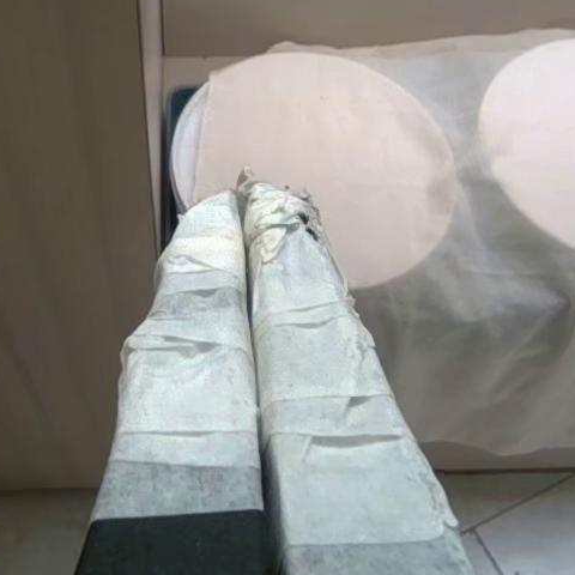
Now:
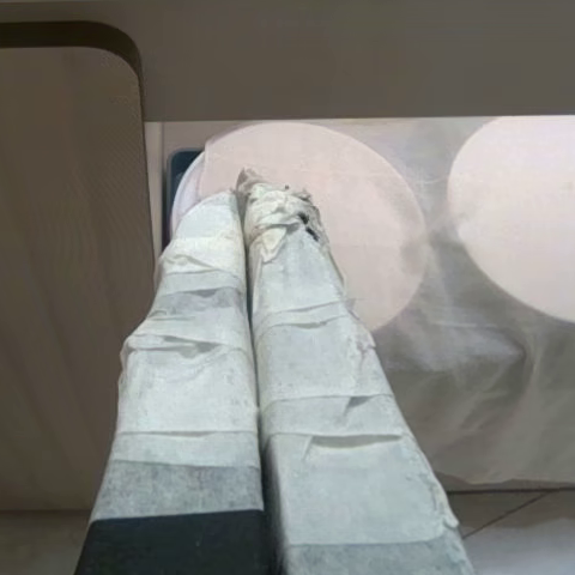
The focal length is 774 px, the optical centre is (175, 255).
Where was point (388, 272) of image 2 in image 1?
[413, 213]
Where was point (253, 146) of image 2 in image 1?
[262, 77]
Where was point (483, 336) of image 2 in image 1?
[520, 283]
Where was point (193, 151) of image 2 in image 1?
[195, 85]
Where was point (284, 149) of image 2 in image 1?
[297, 82]
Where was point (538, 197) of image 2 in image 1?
out of view
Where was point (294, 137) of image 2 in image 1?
[306, 68]
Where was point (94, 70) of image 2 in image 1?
out of view
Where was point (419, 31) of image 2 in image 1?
out of view
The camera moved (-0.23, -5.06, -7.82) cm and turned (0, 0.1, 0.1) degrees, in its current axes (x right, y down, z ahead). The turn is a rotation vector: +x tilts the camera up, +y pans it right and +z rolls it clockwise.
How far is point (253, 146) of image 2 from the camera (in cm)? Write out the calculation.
Same point in image 1: (262, 77)
Lens distortion: small
Corrected for the turn = (262, 77) rotated by (0, -0.1, -0.1) degrees = (260, 77)
Parallax in y = 77 - 146 = -69 px
Pixels from centre = 77 - 255 = -178 px
Depth = (focal length * move down - pixels from centre * move ahead) / parallax = (774 * (-5.06) - (-178) * (-7.82)) / (-69) = (-3916.44 - 1391.96) / (-69) = -5308.4 / (-69) = 76.9 cm
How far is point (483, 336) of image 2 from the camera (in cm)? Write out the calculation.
Same point in image 1: (520, 283)
Lens distortion: small
Corrected for the turn = (520, 283) rotated by (0, -0.1, -0.1) degrees = (518, 282)
Parallax in y = 282 - 336 = -54 px
Pixels from centre = 282 - 255 = 27 px
Depth = (focal length * move down - pixels from centre * move ahead) / parallax = (774 * (-5.06) - 27 * (-7.82)) / (-54) = (-3916.44 - (-211.14)) / (-54) = -3705.3 / (-54) = 68.6 cm
